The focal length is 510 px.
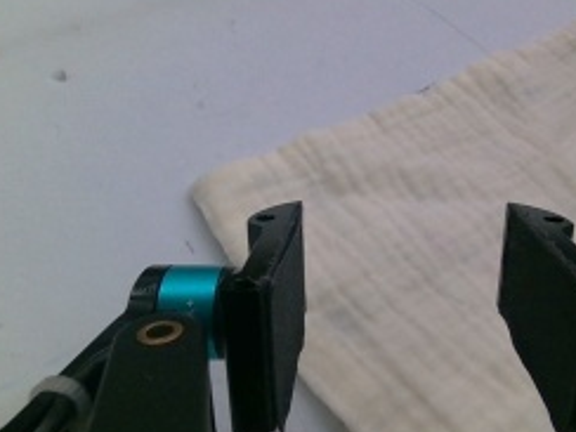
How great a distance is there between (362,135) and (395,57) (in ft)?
0.207

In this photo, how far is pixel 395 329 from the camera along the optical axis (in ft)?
0.559

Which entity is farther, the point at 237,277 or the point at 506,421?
the point at 506,421

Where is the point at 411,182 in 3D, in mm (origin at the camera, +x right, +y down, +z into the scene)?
(52, -14, 210)

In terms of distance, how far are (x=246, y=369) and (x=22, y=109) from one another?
0.595ft

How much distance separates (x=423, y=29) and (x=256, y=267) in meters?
0.241

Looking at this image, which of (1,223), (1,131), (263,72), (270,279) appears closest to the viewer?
(270,279)

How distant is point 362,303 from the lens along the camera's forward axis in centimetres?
17.5

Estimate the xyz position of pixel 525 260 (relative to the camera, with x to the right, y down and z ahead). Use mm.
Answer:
(42, 8, 86)

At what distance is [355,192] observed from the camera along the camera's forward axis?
20.5 centimetres

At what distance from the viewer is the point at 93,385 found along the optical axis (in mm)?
71

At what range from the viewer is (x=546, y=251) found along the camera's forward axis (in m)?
0.080

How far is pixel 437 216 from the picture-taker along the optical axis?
0.201m

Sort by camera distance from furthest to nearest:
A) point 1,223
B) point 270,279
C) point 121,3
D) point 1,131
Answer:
point 121,3 → point 1,131 → point 1,223 → point 270,279

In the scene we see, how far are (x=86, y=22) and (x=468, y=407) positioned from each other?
234 millimetres

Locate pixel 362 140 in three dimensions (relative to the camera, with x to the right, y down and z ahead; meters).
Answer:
(0.033, -0.033, 0.222)

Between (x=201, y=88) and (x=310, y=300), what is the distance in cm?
11.2

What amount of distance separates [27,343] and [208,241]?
0.062 metres

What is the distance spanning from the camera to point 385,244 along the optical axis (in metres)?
0.191

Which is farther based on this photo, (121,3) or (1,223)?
(121,3)

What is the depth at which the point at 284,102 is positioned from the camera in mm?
232

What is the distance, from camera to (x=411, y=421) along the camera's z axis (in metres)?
0.152
